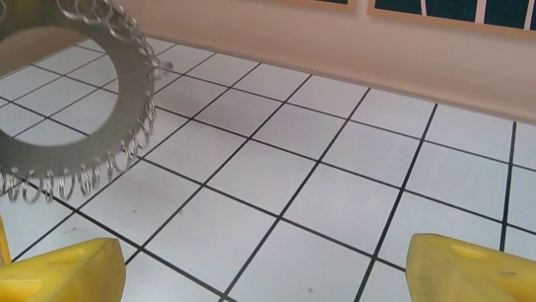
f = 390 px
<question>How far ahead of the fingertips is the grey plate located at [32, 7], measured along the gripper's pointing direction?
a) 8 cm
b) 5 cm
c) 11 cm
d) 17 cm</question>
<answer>d</answer>
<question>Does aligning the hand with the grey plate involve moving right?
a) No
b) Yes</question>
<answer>a</answer>
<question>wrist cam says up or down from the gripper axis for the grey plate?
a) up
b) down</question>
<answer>a</answer>
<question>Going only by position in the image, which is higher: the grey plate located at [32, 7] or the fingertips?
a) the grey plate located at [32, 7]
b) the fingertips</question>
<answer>a</answer>
